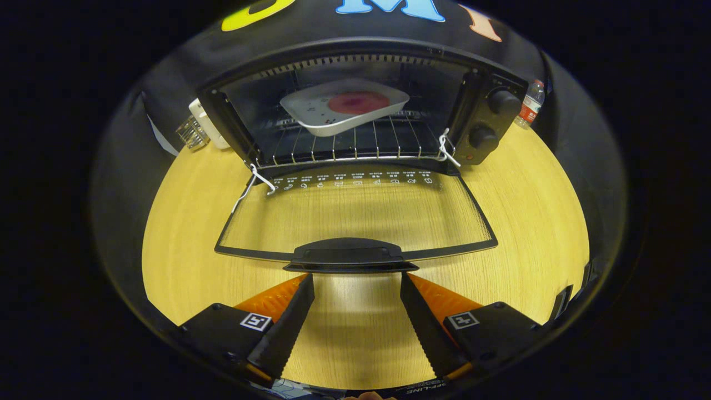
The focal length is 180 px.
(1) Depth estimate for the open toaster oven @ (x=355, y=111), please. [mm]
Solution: 201 millimeters
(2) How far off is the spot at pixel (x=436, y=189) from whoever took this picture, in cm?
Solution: 21.5 centimeters
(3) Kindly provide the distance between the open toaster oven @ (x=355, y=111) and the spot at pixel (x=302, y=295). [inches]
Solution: 9.2 inches
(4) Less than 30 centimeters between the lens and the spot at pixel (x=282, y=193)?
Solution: Yes
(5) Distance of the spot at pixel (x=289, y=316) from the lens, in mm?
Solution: 76 millimeters
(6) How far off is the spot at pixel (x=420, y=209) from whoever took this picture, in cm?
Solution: 20.6 centimeters
